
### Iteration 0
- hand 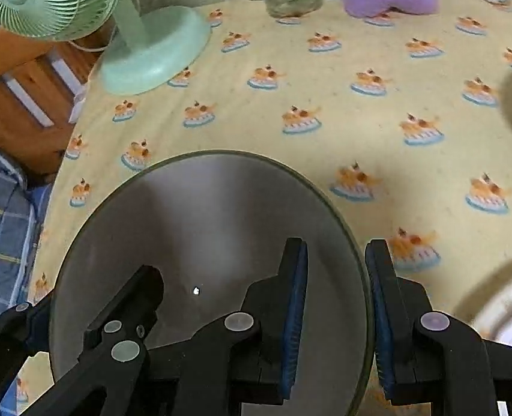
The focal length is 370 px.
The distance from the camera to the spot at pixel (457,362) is 62 mm.

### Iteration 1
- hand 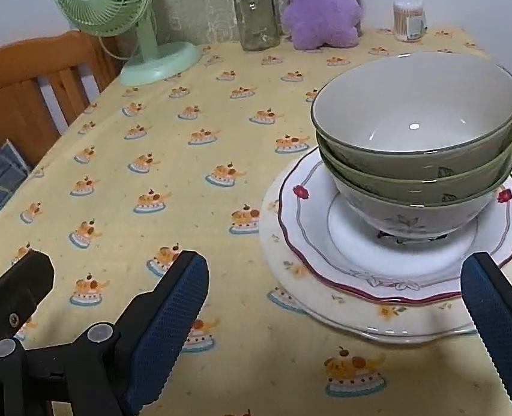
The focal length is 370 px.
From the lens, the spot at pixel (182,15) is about 705 mm away.
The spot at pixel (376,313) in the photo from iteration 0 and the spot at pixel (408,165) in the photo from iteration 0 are 238 mm apart.
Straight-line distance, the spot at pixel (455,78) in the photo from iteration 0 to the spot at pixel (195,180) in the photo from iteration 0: 305 mm.
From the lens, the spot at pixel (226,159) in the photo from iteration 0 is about 140 mm away.
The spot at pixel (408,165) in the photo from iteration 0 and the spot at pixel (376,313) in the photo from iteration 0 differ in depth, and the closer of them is the spot at pixel (376,313) in the photo from iteration 0.
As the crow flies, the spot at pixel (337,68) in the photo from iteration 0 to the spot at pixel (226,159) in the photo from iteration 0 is 279 mm.
